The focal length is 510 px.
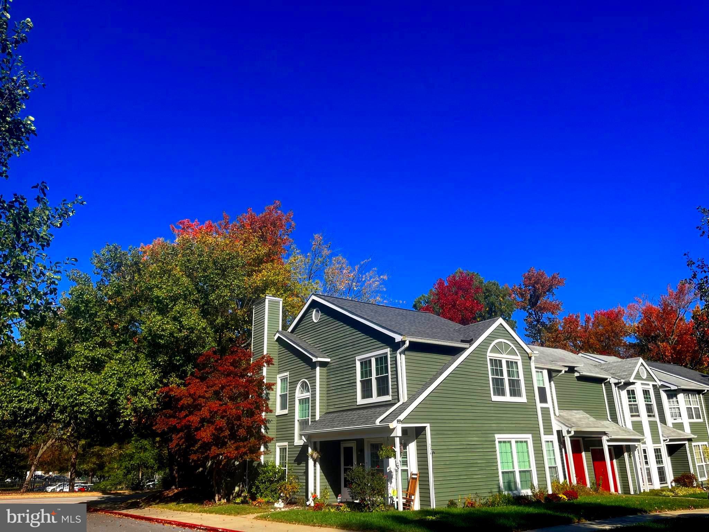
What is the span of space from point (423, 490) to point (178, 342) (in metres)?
13.6

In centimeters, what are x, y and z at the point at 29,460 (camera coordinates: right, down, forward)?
(-2627, 1573, 4147)

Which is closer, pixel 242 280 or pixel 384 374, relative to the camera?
pixel 384 374

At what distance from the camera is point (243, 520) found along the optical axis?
16.9m

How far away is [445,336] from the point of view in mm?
21078

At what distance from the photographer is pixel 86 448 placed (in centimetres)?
4072

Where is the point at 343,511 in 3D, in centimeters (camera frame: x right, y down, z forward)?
(-37, 832, 1739)

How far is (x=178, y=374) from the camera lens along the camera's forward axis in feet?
83.9

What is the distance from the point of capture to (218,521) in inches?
667

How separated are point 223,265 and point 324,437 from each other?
12604 mm

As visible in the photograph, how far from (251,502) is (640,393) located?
823 inches

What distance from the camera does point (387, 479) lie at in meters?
17.8

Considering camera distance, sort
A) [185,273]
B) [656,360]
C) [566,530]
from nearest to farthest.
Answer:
[566,530]
[185,273]
[656,360]

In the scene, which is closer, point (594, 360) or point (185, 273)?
point (185, 273)

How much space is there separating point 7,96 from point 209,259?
16.3m

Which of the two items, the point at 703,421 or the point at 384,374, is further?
the point at 703,421

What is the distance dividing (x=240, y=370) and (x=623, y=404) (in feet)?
66.8

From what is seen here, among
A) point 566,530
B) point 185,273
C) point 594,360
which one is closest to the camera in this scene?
point 566,530

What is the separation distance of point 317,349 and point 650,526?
14.2 metres

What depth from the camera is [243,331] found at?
32.1 m

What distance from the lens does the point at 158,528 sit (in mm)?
16375

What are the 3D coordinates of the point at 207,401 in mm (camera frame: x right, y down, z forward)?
(-5975, 5524, 20875)

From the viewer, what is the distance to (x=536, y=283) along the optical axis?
194 ft
